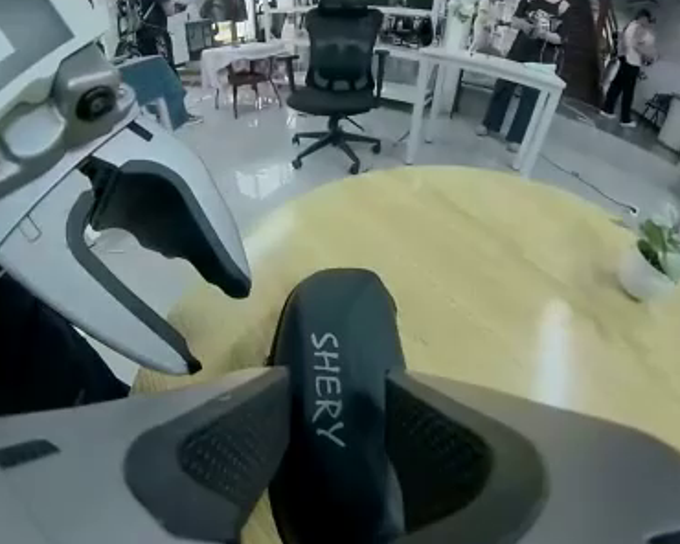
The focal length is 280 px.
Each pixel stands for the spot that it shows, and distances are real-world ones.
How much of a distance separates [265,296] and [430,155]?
2.263m

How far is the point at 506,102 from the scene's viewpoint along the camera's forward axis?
212.1 cm

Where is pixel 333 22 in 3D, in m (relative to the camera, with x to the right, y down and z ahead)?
(-0.047, -1.726, 1.489)

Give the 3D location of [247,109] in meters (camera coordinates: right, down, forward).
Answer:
(-1.105, -1.887, 2.833)

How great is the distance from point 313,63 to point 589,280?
216.5 cm

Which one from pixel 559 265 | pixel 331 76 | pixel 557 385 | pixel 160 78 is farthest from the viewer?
pixel 331 76

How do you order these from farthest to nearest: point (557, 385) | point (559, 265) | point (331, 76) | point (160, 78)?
point (331, 76)
point (160, 78)
point (559, 265)
point (557, 385)

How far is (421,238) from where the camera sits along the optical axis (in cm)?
29.8

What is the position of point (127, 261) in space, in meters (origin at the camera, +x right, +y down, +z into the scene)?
(-1.267, -0.028, 1.436)

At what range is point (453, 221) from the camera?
0.315m

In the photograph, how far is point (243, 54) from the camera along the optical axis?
2166 millimetres

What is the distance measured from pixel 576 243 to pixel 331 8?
7.010 ft

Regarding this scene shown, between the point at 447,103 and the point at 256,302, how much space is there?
326.6 cm

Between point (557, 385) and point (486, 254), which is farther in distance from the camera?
point (486, 254)

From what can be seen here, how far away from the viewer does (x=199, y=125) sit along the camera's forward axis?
259.6cm

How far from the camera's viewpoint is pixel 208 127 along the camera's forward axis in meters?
2.546

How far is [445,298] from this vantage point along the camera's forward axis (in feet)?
0.809

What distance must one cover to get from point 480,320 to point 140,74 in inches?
78.21

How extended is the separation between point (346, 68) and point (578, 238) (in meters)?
2.022

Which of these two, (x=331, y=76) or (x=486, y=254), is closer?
(x=486, y=254)

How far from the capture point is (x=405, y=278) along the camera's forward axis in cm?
26.2

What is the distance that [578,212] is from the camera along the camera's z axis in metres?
0.328
